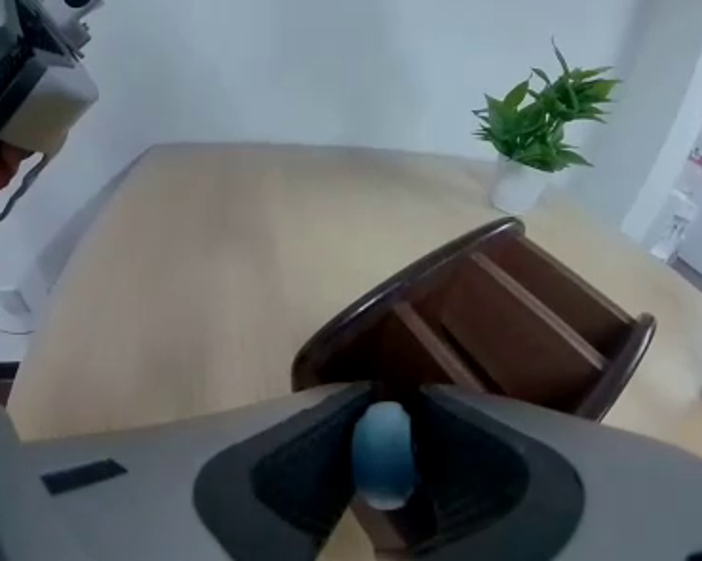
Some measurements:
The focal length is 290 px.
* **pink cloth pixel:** Pink cloth not found
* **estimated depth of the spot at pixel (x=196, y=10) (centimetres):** 36
